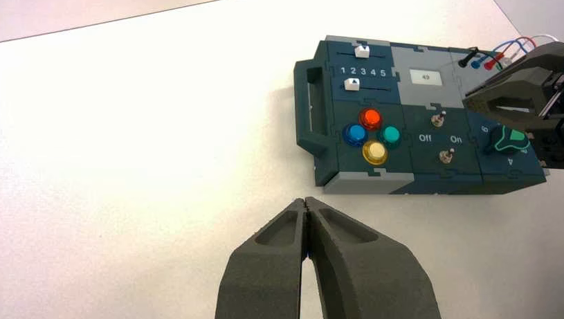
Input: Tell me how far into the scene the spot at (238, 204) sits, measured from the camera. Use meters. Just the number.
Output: 0.436
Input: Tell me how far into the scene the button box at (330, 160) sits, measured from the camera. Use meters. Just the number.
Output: 0.382
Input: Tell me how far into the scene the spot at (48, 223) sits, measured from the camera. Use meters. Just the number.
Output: 0.392
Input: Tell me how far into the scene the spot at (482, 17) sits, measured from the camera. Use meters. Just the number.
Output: 0.654
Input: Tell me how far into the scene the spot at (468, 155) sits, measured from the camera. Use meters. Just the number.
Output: 0.416
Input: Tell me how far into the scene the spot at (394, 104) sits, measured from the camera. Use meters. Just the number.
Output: 0.424
